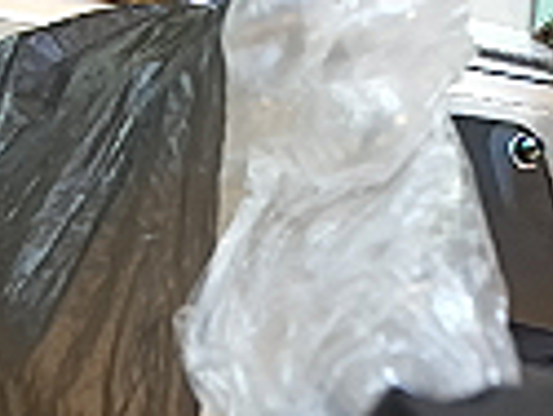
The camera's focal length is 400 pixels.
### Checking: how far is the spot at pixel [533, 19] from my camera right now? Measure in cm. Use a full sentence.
The spot at pixel [533, 19] sits 98.7 cm from the camera.

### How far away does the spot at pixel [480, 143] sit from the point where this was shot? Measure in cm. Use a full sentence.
The spot at pixel [480, 143] is at a depth of 58.9 cm.

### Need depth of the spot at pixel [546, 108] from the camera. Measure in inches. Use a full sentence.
The spot at pixel [546, 108] sits 38.8 in from the camera.

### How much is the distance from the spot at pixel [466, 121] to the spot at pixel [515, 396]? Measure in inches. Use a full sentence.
The distance from the spot at pixel [466, 121] to the spot at pixel [515, 396] is 20.6 in.

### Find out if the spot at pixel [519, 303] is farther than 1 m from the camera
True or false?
false

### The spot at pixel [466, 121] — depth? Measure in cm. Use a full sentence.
The spot at pixel [466, 121] lies at roughly 58.0 cm from the camera.

